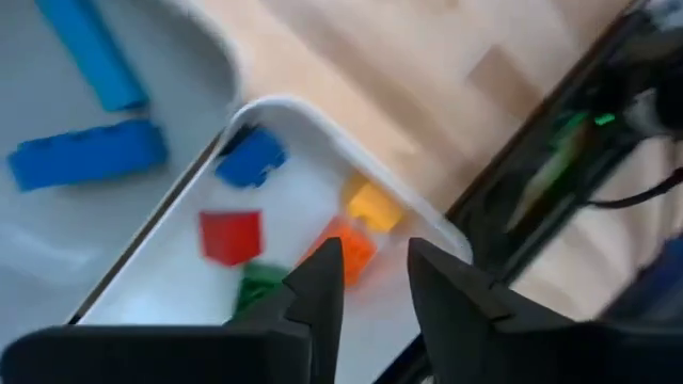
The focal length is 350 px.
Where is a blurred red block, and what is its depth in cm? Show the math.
Pixel: (231, 237)
Edge pixels: (200, 239), (262, 238)
Size in the image = sqrt((262 - 200)**2 + (239 - 238)**2) = 62 px
Real size ~ 3.9 cm
Depth = focal length * real size / size in the image = 350 * 3.9 / 62 = 22.0 cm
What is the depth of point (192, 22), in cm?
19.5
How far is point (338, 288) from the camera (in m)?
0.086
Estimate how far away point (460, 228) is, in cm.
24.1
